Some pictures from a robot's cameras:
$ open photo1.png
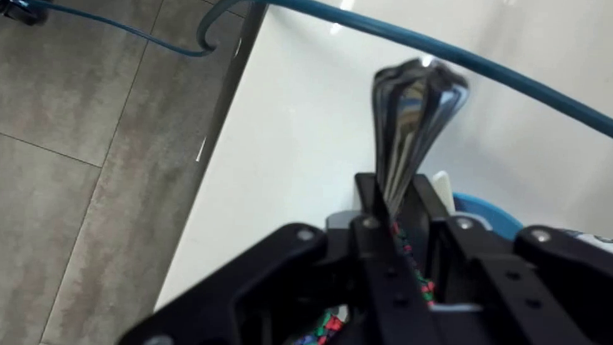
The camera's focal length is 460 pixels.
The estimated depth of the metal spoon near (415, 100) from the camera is 5.6 in.
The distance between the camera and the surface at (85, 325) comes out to 45.8 in.
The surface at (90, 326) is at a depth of 45.9 in.
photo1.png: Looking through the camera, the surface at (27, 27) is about 40.4 in away.
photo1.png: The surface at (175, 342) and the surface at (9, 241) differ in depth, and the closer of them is the surface at (175, 342).
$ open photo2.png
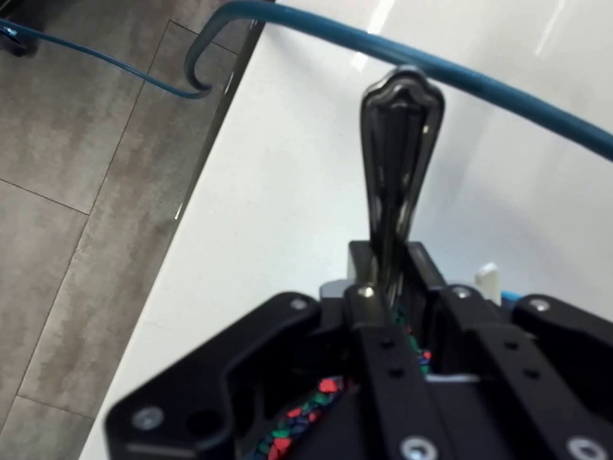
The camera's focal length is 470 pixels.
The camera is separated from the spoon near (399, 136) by 5.6 in.
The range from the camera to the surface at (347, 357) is 4.8 in.
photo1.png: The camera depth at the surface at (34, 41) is 40.7 in.
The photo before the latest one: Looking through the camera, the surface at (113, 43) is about 41.8 in away.
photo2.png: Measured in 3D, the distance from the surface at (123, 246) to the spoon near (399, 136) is 40.5 in.
